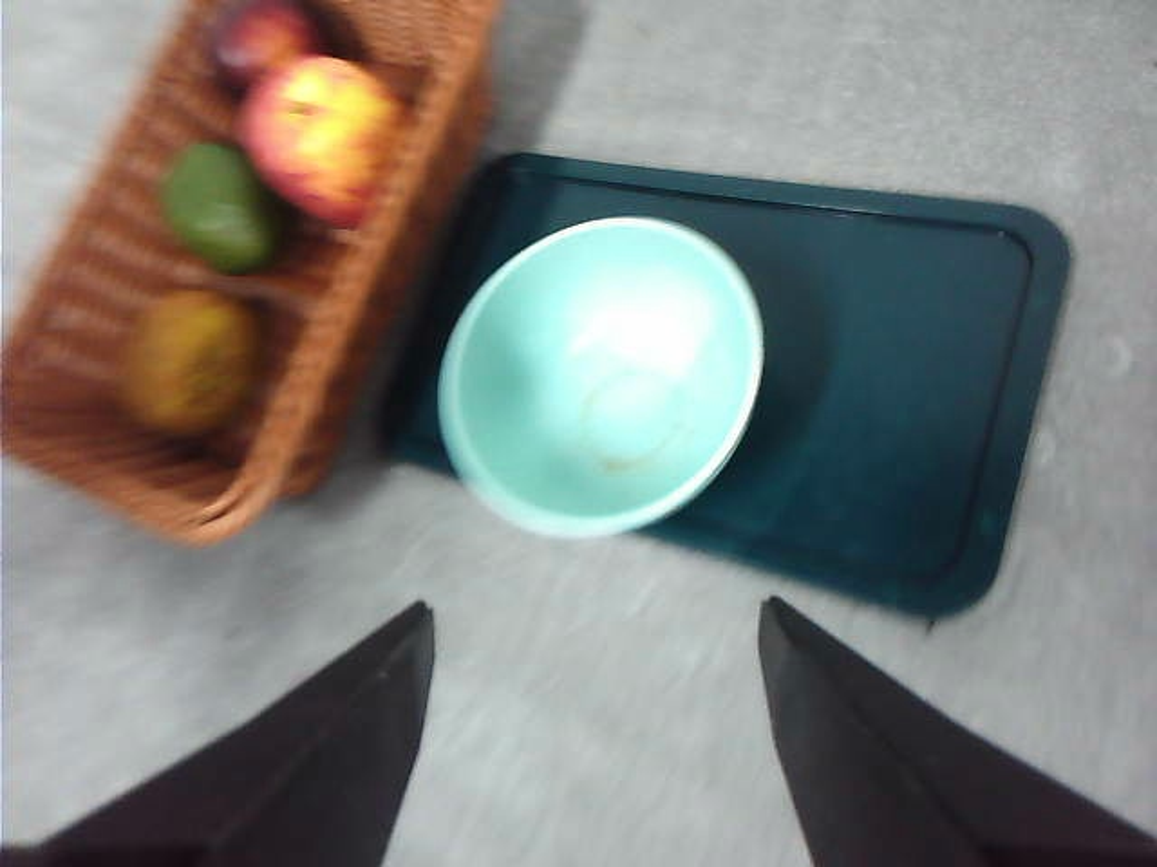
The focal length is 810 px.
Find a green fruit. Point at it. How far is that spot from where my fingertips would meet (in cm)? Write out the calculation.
Where the fingertips would meet: pixel (599, 626), depth ≈ 12.3 cm
Green fruit: pixel (221, 206), depth ≈ 38.0 cm
Forward = object depth - fingertip depth = 38.0 - 12.3 = 25.7 cm
Right of the fingertips ≈ -17.3 cm
Down from the fingertips ≈ -13.4 cm
Total distance = √(forward² + right² + down²) = √(25.7² + (-17.3)² + (-13.4)²) = 33.8 cm
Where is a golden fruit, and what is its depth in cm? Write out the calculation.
Pixel: (190, 362)
Edges: (187, 433), (196, 291)
Size in the image = √((196 - 187)² + (433 - 291)²) = 142 px
Actual size ≈ 6.6 cm
Distance = focal length · actual size / size in the image = 810 · 6.6 / 142 = 37.6 cm
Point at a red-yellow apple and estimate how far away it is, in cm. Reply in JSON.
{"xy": [317, 132], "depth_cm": 35.4}
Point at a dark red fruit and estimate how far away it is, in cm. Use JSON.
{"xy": [263, 35], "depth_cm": 40.0}
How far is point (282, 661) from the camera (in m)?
0.367
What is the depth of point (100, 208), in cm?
41.3
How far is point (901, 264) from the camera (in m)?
0.327
